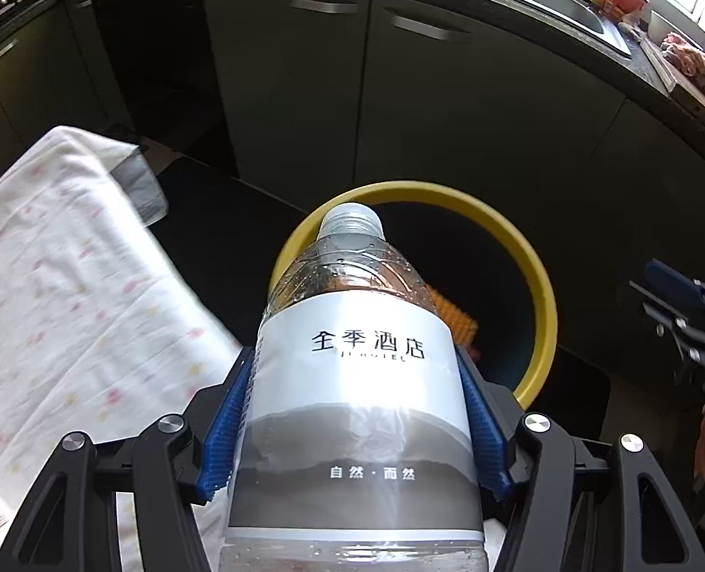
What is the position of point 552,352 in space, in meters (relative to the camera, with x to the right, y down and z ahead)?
(0.159, 0.054, 0.245)

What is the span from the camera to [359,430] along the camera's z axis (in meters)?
0.072

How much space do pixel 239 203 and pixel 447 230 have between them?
0.871m

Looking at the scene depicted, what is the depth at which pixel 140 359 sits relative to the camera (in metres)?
0.181

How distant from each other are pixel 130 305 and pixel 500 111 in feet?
1.768

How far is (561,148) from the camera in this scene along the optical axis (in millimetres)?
451

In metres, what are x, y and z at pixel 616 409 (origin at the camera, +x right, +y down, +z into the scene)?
(0.840, 0.404, 0.841)

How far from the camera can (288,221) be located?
102.4 centimetres

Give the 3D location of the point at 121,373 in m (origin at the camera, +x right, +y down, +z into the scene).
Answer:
(-0.139, 0.054, 0.176)

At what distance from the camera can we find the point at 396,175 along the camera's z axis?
0.703m

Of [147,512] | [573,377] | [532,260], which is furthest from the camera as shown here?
[573,377]

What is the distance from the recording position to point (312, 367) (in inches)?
3.34

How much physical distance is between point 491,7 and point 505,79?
0.114 m

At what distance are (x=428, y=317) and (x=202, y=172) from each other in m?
1.212

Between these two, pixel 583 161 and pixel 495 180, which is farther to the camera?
pixel 495 180

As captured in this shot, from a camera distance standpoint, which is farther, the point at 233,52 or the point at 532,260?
the point at 233,52

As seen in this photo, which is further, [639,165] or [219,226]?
[219,226]

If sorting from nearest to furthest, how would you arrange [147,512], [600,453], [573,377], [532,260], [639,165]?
[147,512], [600,453], [532,260], [639,165], [573,377]

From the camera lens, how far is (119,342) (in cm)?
18.4

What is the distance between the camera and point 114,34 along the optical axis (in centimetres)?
69.6

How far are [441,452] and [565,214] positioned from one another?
619mm

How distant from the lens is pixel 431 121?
0.550 meters
